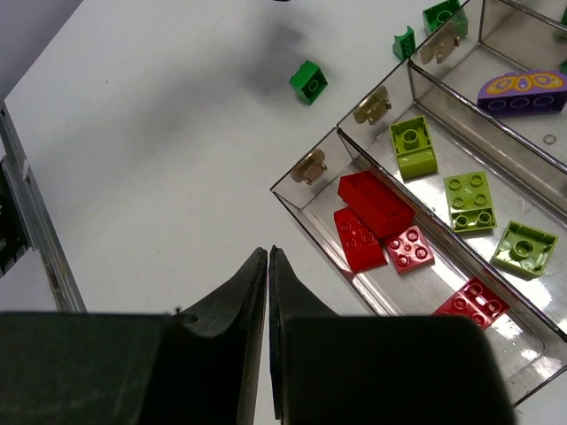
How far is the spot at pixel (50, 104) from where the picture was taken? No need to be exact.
0.64 m.
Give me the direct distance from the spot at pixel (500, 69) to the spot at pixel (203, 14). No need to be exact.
0.41 m.
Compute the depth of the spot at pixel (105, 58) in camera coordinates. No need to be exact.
0.60 m.
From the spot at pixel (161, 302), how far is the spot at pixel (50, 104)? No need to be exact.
0.48 m.
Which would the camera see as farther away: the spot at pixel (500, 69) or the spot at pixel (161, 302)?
The spot at pixel (161, 302).
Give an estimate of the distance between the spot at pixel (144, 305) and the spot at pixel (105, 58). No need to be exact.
0.44 m.
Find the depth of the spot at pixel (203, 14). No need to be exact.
0.51 m.
